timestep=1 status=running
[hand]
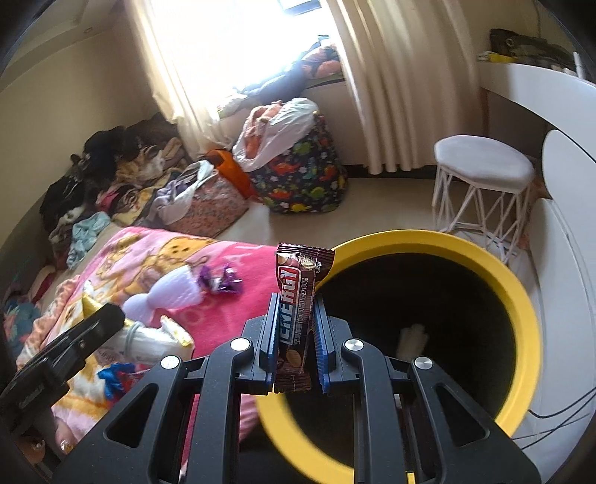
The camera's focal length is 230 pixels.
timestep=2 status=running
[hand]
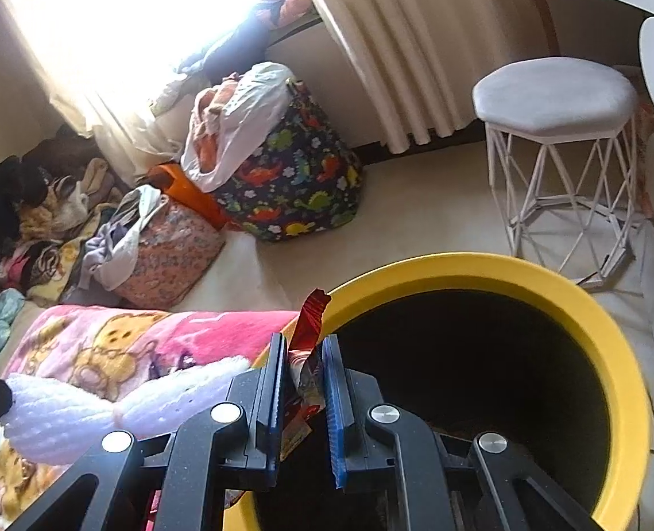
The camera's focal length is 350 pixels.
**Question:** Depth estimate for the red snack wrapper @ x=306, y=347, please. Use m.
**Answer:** Approx. 0.116 m.

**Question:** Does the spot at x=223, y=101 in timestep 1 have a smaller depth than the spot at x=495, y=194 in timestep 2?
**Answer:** No.

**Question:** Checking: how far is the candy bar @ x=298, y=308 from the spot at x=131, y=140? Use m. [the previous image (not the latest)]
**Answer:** Approx. 1.837 m.

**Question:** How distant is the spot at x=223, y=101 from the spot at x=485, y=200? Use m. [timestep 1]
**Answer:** Approx. 1.880 m.

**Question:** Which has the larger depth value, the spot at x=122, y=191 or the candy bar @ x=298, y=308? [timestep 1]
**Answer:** The spot at x=122, y=191.

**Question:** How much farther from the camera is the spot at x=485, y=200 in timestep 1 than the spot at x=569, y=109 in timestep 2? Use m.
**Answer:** 0.451 m.

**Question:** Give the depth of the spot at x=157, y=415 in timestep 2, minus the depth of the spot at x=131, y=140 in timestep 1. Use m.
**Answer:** -1.090 m.

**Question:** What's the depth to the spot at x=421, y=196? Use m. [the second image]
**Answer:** Approx. 1.161 m.

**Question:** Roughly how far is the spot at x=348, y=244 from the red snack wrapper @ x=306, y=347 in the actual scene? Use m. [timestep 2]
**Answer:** Approx. 1.061 m.

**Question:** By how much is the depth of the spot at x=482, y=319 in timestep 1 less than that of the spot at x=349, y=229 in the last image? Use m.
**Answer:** 1.037 m.

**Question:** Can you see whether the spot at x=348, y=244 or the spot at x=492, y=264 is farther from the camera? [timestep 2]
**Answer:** The spot at x=348, y=244.

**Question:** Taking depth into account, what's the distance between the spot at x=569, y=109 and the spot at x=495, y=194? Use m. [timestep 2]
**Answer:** Approx. 0.320 m.

